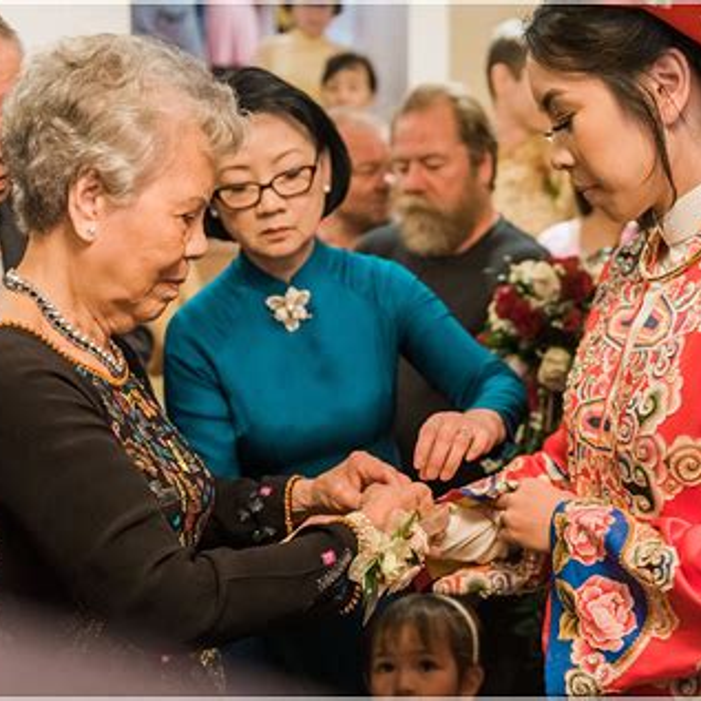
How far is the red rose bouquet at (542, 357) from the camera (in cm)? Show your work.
Endpoints: (563, 257), (507, 454)
Physical size ≈ 38.7 cm
Size in the image = sqrt((563 - 507)^2 + (454 - 257)^2) = 205 px
Focal length ≈ 1580 px
Distance = focal length * physical size / size in the image = 1580 * 38.7 / 205 = 298.3 cm
